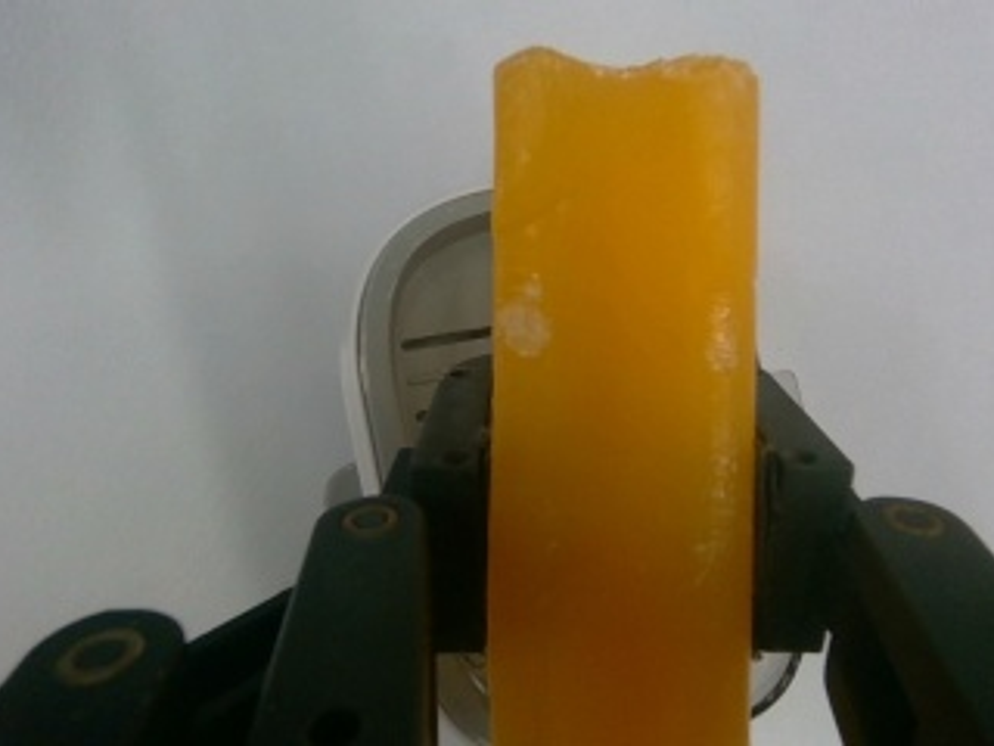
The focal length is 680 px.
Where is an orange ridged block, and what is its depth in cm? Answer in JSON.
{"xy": [629, 144], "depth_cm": 7.1}
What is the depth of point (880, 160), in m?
0.200
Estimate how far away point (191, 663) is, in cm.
6.0
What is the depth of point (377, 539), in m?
0.070
